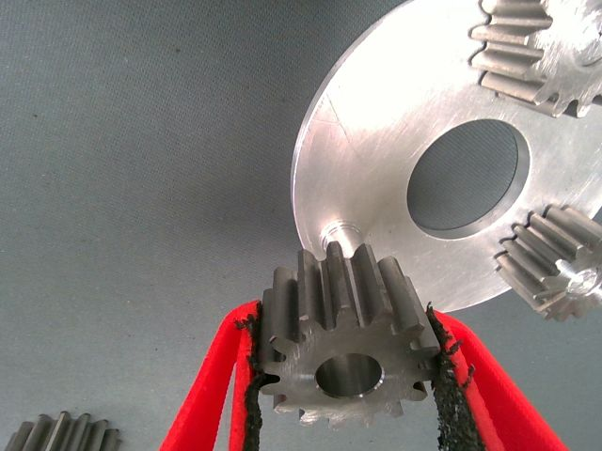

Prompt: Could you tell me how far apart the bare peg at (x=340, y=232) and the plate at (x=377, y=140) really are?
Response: approx 1.5 inches

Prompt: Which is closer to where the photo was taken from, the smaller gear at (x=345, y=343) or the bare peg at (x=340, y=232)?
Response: The closer one is the smaller gear.

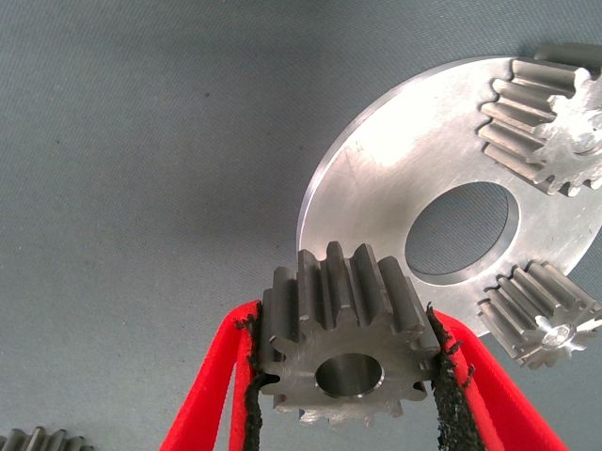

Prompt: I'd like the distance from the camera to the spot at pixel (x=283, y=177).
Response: About 5.3 inches from the camera.

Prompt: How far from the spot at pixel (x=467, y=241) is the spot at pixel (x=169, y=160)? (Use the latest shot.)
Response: About 5.1 inches, straight-line.

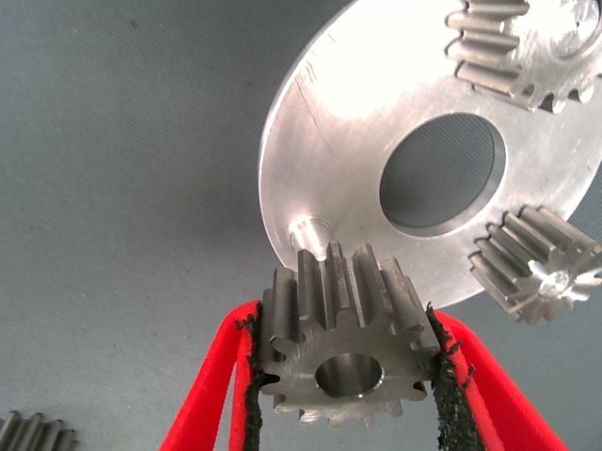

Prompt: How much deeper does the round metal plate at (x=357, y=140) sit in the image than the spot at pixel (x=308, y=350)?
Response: Roughly 1.9 inches.

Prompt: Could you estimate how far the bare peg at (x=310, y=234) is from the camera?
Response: Close to 5.4 inches.

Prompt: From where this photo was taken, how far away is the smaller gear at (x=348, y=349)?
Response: Around 3.1 inches.

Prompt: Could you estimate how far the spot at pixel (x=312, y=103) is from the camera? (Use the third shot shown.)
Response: Its depth is about 4.6 inches.

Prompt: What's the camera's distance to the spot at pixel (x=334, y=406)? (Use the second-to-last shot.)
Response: Depth: 3.4 inches.

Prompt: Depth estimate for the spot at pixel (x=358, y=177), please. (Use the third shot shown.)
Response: That's 5.3 inches.

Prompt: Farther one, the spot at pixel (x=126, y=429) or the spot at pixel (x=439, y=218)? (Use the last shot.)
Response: The spot at pixel (x=126, y=429) lies farther out.

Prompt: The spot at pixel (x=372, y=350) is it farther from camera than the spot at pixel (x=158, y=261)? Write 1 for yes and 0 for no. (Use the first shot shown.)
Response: 0

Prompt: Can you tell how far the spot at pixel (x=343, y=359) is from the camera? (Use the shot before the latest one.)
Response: Close to 3.6 inches.

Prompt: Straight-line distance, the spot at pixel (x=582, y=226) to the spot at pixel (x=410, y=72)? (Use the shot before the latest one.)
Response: They're about 4.4 inches apart.

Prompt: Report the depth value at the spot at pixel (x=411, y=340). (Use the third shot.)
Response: I'd say 3.1 inches.

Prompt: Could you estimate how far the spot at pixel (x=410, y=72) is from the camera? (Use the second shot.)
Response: 4.9 inches from the camera.

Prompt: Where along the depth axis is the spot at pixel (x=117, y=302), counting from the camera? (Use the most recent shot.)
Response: Around 6.0 inches.

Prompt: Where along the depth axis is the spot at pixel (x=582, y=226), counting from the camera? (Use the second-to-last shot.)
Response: I'd say 6.5 inches.

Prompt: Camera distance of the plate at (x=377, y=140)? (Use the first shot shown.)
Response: I'd estimate 5.1 inches.

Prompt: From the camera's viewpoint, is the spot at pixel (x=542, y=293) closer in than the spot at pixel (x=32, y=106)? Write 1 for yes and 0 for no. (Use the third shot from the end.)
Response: 0

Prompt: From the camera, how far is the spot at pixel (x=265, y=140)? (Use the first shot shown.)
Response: Maybe 5.1 inches.

